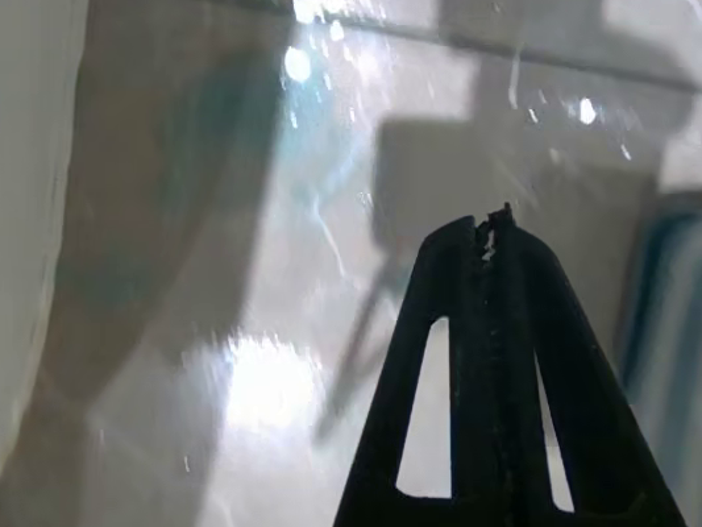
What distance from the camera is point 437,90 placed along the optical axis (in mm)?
360

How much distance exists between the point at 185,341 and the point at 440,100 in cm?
15.0

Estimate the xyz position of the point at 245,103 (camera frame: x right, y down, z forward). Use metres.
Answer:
(-0.044, -0.067, 0.362)

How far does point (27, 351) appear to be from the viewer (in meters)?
0.383

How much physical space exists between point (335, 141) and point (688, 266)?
5.99 inches

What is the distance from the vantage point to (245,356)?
371 millimetres

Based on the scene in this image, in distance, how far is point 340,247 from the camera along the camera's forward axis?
362mm

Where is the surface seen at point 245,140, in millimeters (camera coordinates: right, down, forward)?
(-44, -52, 363)

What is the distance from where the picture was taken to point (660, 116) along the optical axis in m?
0.359

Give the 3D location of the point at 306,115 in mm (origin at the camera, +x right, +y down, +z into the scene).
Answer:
(-18, -63, 362)

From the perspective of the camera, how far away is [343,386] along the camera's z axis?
37.2 cm

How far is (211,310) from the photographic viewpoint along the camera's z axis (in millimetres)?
367

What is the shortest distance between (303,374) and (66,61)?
0.541 ft

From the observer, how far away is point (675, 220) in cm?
35.6

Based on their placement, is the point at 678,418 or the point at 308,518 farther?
the point at 308,518

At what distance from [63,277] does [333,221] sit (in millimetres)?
119

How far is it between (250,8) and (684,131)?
0.192m

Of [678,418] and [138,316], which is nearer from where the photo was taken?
[678,418]

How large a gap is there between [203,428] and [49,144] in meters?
0.138

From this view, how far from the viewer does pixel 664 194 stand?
1.195 ft
